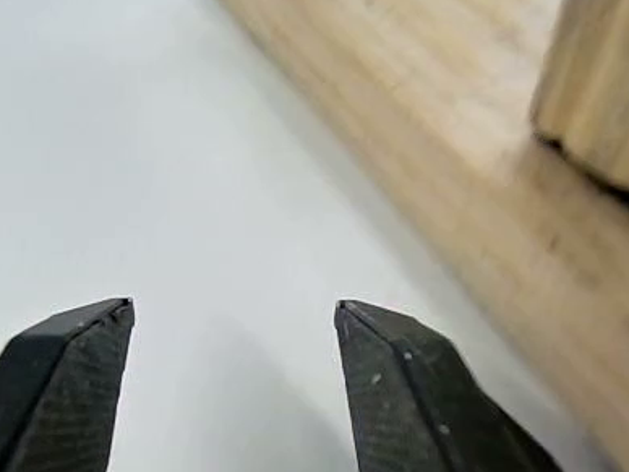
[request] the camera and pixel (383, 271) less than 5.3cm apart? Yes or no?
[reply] No
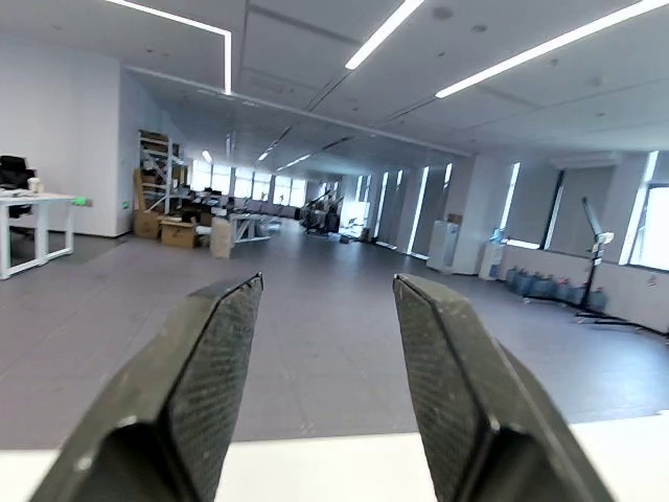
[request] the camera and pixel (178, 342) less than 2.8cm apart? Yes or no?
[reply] No
